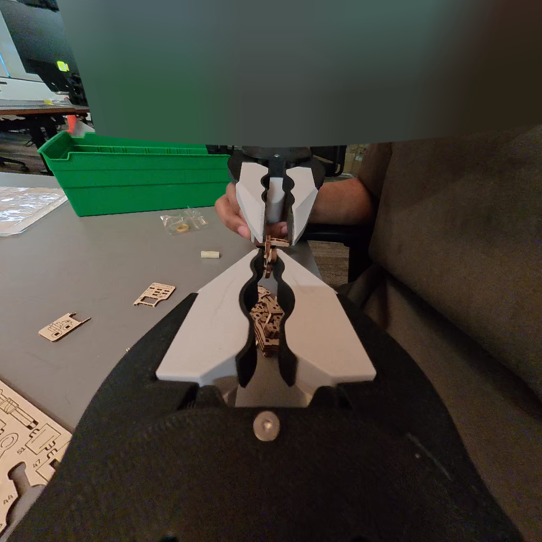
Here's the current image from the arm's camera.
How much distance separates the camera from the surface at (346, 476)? Roughly 4.3 centimetres
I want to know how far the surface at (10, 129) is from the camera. Roughly 174.2 centimetres
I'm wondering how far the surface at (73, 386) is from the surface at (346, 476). Roughly 21.5 centimetres
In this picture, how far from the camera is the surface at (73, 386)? Roughly 17.3 centimetres
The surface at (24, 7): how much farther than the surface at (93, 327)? Roughly 317.2 centimetres
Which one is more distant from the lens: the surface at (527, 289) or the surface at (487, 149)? The surface at (487, 149)
